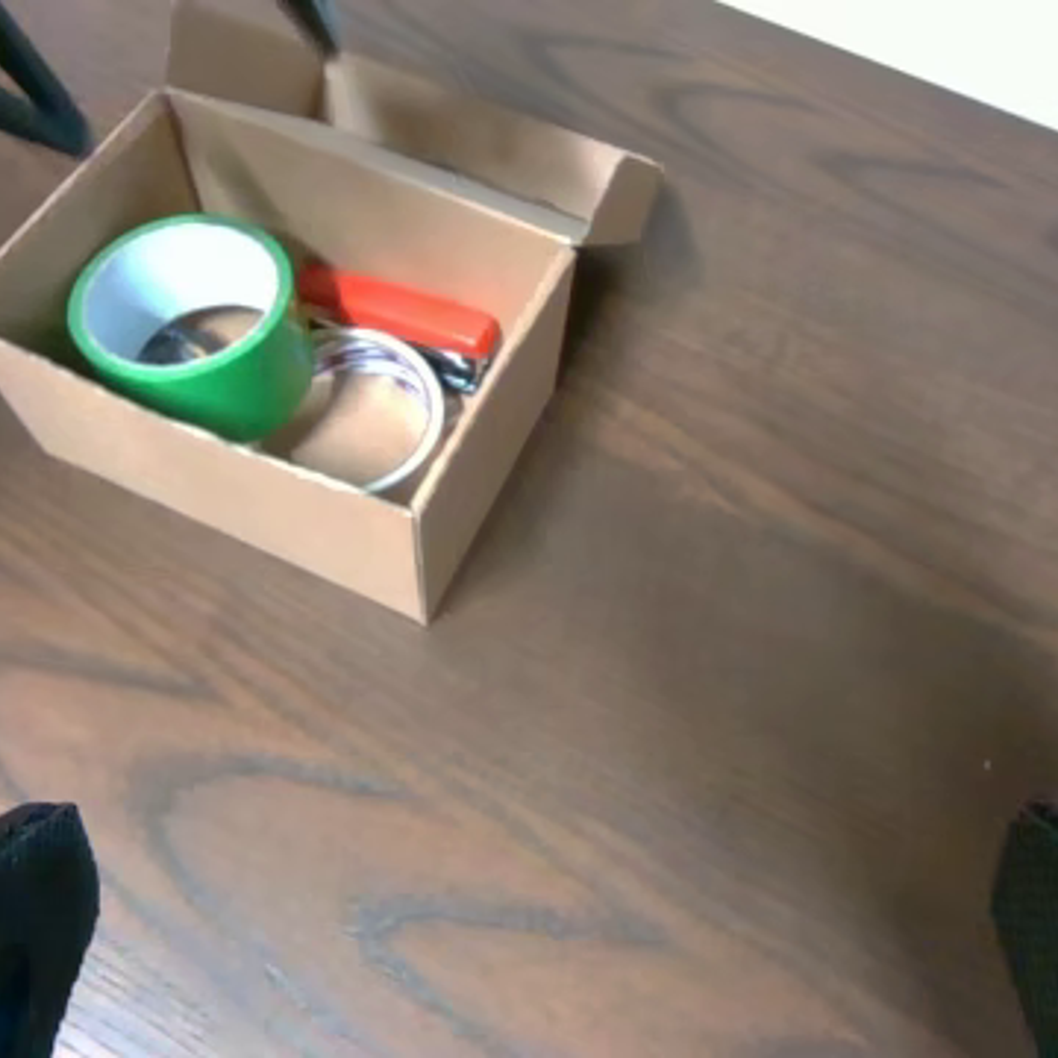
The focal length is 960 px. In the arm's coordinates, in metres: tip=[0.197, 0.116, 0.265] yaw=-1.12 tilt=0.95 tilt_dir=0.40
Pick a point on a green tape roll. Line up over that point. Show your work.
Green tape roll: at (198, 263)
Where the gripper would land: (491, 1010)
Error right in the picture ≈ -0.132 m
Error up in the picture ≈ 0.277 m
Picture right, in the arm's axes = (cos(yaw), sin(yaw)) = (cos(-1.12), sin(-1.12)) = (0.436, -0.900)
Picture up, in the arm's axes = (-sin(yaw), cos(yaw)) = (0.900, 0.436)
Move = error right × picture right + error up × picture up = -0.132 × (0.436, -0.900) + 0.277 × (0.900, 0.436) = (0.192, 0.240) m
Goal = tip + move = (0.197, 0.116) + (0.192, 0.240) = (0.389, 0.356) m
Length of the move = √(0.192² + 0.240²) = 0.307 m
Lined up before the move (within 0.02 m)? 0.307 ≥ 0.02, so no
